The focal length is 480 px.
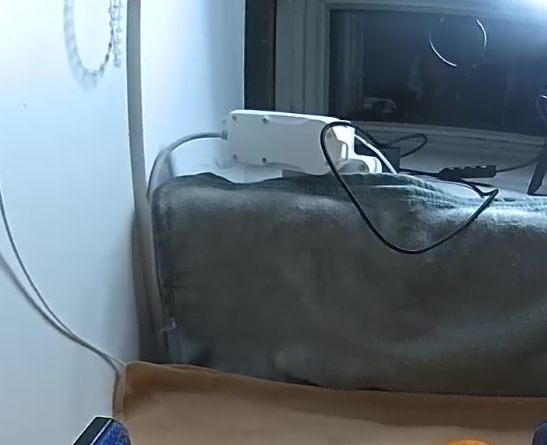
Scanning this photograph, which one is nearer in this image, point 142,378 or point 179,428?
point 179,428

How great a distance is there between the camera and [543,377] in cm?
36.9

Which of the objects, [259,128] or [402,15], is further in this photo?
[402,15]

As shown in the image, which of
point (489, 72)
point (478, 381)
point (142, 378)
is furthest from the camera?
point (489, 72)

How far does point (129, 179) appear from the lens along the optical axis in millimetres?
448

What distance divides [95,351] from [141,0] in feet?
1.06

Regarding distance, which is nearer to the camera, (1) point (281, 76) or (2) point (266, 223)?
(2) point (266, 223)

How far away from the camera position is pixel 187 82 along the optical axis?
1.745ft

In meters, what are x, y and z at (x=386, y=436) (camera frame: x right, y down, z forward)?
(0.096, 0.186, 0.379)

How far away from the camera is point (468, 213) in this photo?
0.38 m

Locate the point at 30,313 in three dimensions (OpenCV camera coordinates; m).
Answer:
(-0.180, 0.061, 0.316)

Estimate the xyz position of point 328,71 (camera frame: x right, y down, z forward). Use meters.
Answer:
(0.128, -0.378, 1.149)

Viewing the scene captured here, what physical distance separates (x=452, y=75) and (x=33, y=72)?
1.02 metres

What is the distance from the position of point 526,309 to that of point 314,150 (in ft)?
0.76

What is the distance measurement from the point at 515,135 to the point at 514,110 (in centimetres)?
6.6

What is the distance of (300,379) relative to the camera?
0.44 m

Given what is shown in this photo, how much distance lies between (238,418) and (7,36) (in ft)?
1.20

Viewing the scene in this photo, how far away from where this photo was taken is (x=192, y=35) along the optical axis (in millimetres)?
527

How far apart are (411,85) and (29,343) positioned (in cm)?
105.4

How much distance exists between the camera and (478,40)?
1.03 m

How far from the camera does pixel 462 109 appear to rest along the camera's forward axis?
1.11m

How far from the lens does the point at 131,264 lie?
0.46 metres

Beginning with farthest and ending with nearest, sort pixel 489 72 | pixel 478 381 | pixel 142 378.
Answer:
pixel 489 72 > pixel 142 378 > pixel 478 381
